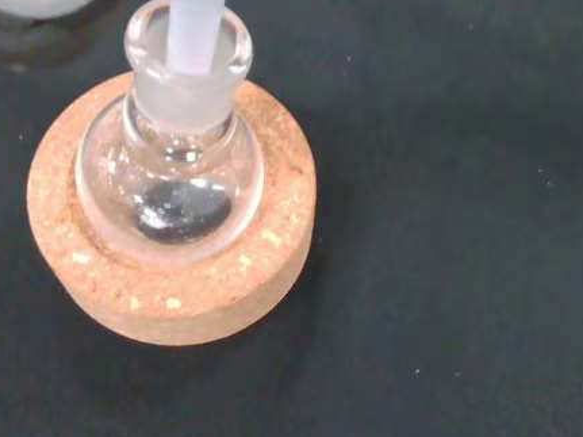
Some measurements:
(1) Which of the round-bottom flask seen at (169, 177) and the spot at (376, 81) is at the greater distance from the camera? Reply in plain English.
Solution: Probably the spot at (376, 81).
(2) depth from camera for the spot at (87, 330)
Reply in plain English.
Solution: Depth: 24.2 centimeters.
